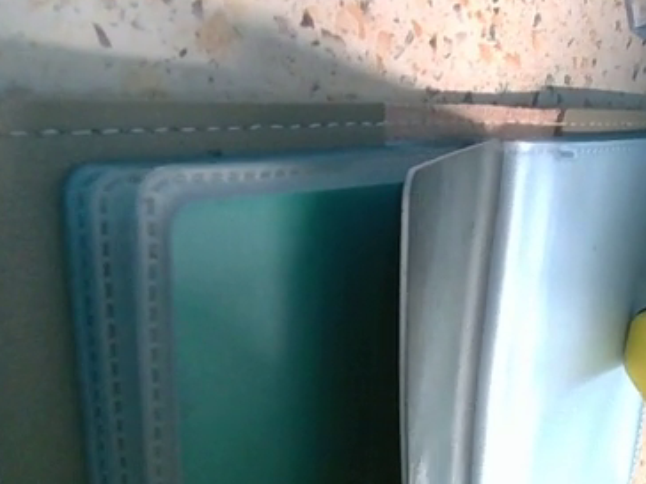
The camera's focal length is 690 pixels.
Question: How far is the spot at pixel <641, 222> from me, looking through this camera?
Answer: ~15 cm

Question: Determine the distance from the spot at pixel <105, 385> to the spot at pixel <595, 148>.
Answer: ~10 cm

Question: What's the depth to the spot at pixel <189, 346>?
Answer: ~8 cm

Question: How far is the spot at pixel <338, 382> from where the picture was taken?
Answer: ~10 cm

Question: Tell me how far into the scene the spot at pixel <595, 128> sits, measured from the camera.
Answer: ~14 cm

Question: What is the depth value of the spot at pixel <600, 481>?
Answer: ~16 cm

